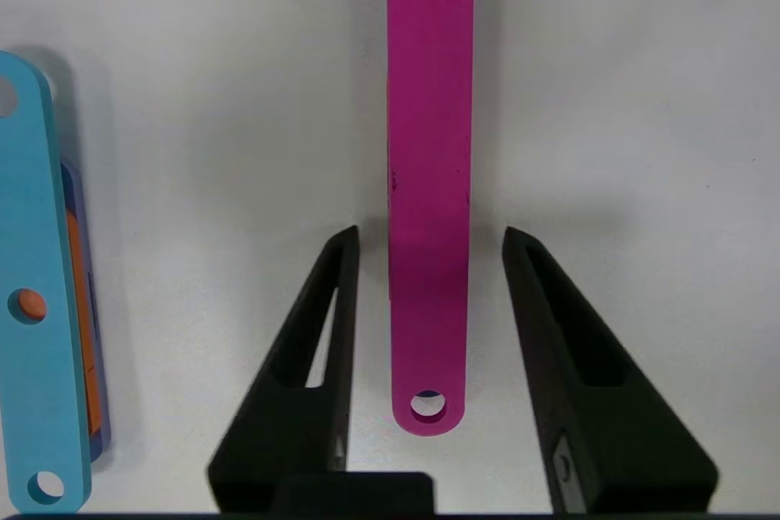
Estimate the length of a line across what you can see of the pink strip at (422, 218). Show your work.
True span: about 2.0 cm
Edges: (388, 218), (469, 218)
Apparent span = 469 - 388 = 81 px
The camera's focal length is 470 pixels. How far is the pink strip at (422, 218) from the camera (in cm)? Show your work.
Distance from the camera = focal length * true span / apparent span = 470 * 2.0 / 81 = 11.6 cm
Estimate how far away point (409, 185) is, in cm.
11.3
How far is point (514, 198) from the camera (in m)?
0.121
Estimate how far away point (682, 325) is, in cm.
12.9
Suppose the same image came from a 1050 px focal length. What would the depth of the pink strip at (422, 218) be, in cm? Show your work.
Distance from the camera = focal length * true span / apparent span = 1050 * 2.0 / 81 = 25.9 cm
